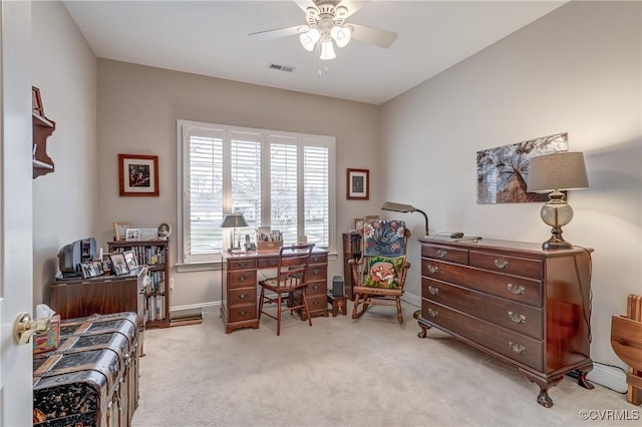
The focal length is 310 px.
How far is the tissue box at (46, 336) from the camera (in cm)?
151.5
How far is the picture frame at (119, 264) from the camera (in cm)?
236.9
